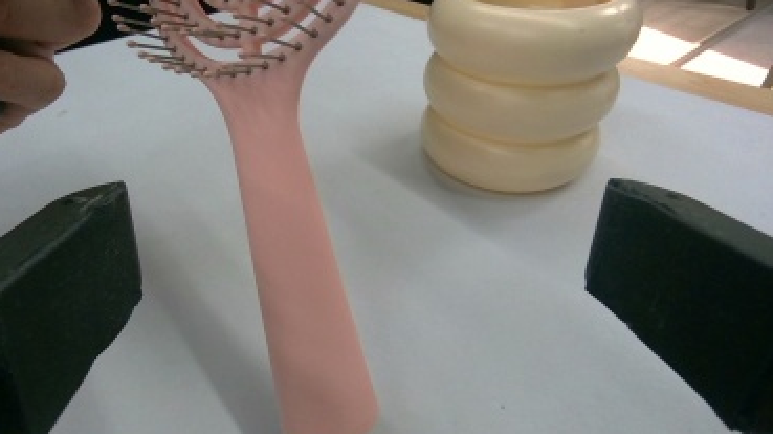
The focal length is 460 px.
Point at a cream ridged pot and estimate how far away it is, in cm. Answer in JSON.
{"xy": [533, 28], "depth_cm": 19.8}
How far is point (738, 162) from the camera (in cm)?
27.3
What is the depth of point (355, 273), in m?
0.222
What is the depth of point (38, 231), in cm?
6.8
